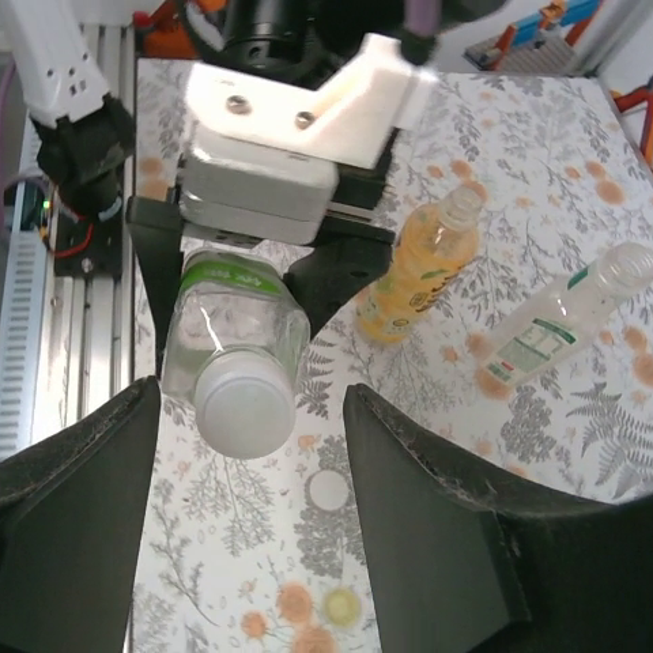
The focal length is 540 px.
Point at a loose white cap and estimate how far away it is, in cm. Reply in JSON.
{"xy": [327, 490], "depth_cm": 50.3}
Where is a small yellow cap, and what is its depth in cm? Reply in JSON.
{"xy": [340, 601], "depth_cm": 46.3}
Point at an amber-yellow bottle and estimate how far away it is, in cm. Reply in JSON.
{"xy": [419, 267], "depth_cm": 44.0}
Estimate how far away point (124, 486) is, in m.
0.110
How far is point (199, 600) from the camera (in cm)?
45.0
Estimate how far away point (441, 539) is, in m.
0.073
